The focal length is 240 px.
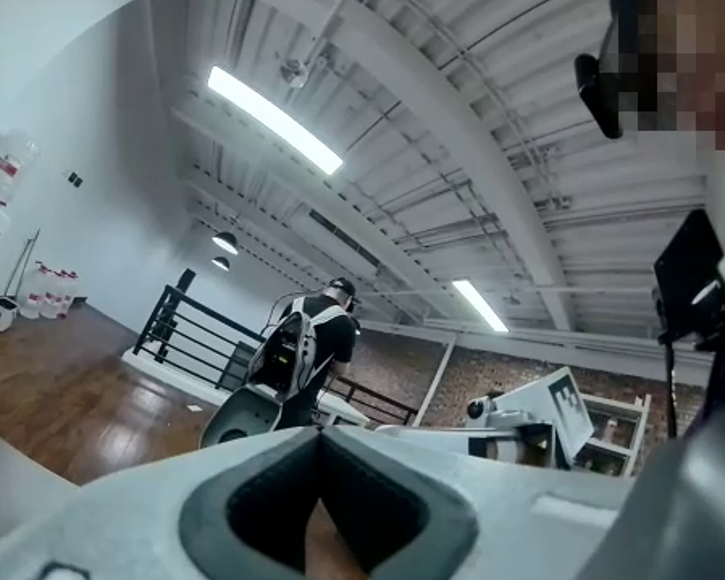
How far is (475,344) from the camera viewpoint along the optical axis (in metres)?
4.159

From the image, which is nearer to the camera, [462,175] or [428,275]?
[462,175]

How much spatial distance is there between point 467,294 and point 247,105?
2.693m

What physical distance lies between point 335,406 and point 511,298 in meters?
2.213

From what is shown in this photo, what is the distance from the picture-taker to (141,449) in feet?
3.123

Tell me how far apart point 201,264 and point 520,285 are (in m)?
5.571

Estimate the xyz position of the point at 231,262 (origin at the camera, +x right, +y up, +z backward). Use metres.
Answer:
(-2.751, 0.631, -4.743)

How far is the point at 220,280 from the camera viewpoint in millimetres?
4589

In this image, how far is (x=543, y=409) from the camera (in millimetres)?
139

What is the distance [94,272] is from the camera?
2.193 metres

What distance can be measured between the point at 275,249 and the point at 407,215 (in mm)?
3254

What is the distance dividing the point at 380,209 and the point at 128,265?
4263mm

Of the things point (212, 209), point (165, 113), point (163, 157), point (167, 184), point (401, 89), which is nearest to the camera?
point (401, 89)

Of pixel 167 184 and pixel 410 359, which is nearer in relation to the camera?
pixel 167 184

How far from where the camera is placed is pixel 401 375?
4882 millimetres

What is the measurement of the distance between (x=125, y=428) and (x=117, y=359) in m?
1.237

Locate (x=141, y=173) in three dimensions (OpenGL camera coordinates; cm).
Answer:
(-277.4, 161.3, -227.9)

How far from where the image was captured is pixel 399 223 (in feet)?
10.295

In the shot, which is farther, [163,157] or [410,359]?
[410,359]

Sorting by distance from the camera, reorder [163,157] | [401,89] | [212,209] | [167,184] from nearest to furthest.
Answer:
[401,89] → [163,157] → [167,184] → [212,209]

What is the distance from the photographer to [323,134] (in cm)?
225.1

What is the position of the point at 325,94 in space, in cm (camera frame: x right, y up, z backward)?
(-25.6, 167.4, -180.4)

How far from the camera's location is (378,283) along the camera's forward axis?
4.450 metres
